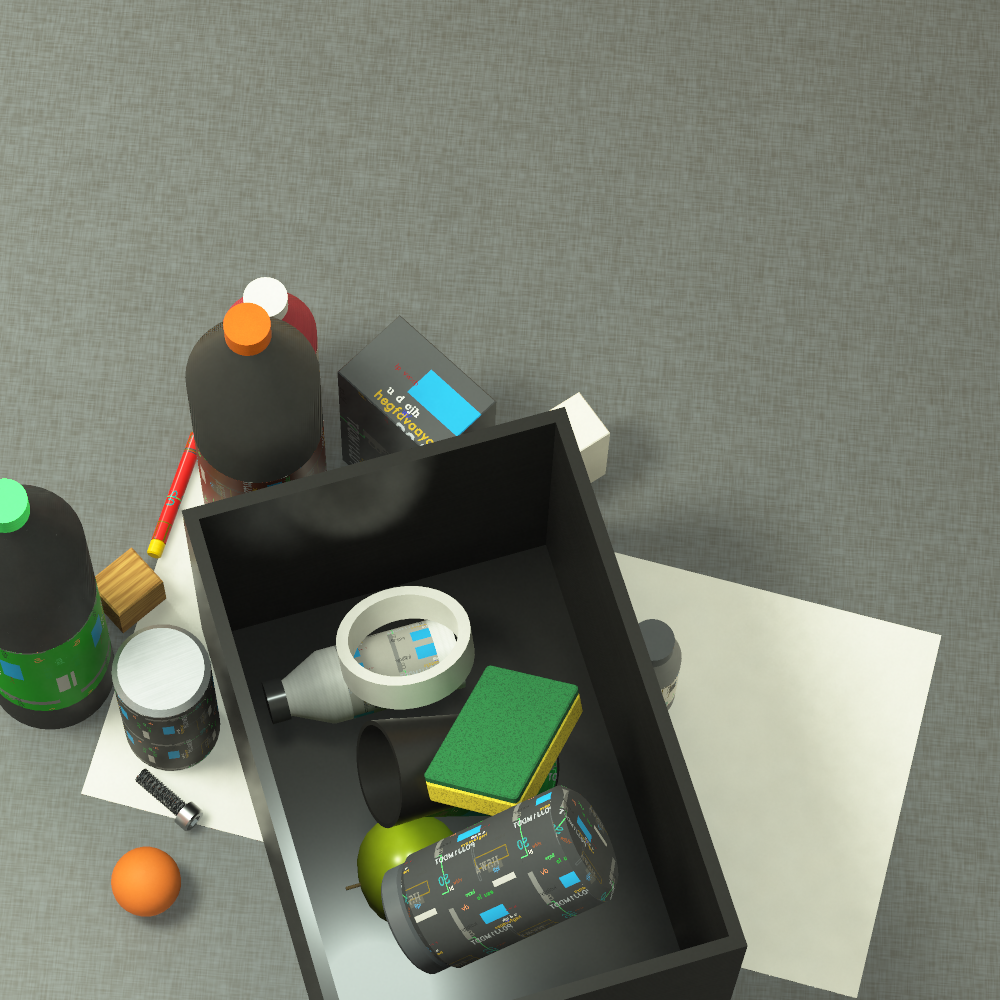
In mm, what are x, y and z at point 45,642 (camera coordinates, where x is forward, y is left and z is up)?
(2302, 296, -93)

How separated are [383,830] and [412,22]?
0.665 meters

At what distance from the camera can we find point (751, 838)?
2.437 metres

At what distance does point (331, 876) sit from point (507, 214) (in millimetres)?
525

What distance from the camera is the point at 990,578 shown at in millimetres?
2514

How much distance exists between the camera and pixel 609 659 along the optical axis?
2362mm

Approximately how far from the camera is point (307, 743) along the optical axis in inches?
96.61

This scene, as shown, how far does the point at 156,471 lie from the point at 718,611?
16.34 inches

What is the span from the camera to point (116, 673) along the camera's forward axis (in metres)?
2.346

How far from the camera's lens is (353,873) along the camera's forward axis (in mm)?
2419

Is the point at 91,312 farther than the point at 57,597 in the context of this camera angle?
Yes

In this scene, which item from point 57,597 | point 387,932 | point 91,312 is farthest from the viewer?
point 91,312

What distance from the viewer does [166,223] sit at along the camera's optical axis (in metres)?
2.610

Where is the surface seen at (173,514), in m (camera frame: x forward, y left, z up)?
(2.511, 0.232, -0.010)

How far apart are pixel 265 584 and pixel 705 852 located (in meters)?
0.397

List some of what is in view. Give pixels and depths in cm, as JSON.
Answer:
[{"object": "sponge", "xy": [503, 741], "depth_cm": 225.5}, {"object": "jar", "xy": [500, 881], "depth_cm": 217.2}]

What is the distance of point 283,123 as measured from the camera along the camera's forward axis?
2.644 m

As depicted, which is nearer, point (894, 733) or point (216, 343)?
point (216, 343)
